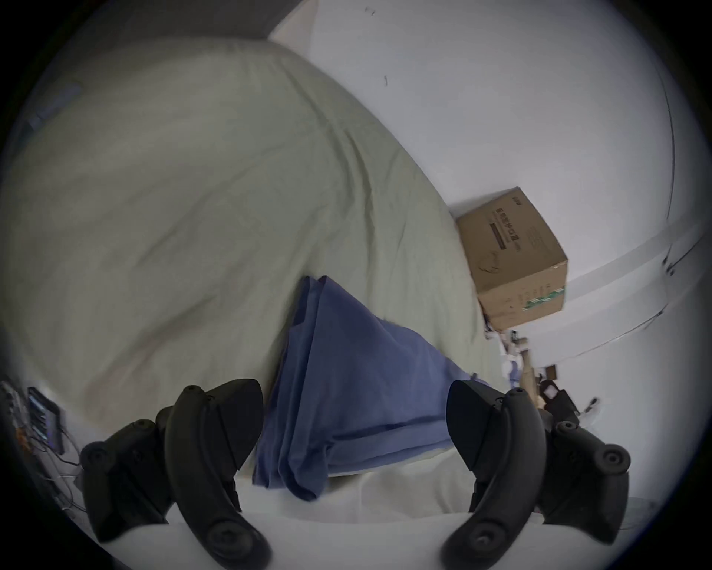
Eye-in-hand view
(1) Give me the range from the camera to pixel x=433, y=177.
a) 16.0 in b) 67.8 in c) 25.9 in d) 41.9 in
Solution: d)
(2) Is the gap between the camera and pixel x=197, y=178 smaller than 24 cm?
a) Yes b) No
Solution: a)
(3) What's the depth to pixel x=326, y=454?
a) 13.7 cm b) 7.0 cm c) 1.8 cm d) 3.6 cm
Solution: a)
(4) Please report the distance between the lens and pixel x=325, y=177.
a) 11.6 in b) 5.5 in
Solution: a)
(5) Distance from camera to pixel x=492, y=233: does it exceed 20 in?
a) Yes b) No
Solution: a)
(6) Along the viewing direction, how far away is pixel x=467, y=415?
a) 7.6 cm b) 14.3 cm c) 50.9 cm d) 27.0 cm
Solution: a)
